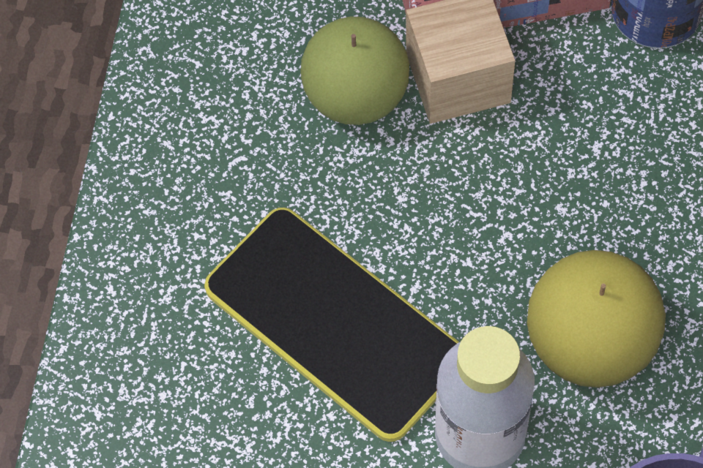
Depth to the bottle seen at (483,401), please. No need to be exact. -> approximately 38 inches
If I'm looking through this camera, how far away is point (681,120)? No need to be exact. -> approximately 45 inches
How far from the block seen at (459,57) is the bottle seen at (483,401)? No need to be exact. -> approximately 9 inches
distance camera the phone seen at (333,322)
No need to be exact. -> approximately 43 inches
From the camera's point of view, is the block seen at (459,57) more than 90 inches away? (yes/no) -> no
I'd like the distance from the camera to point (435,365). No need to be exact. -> approximately 42 inches
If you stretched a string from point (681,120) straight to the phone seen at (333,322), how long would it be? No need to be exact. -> approximately 9 inches
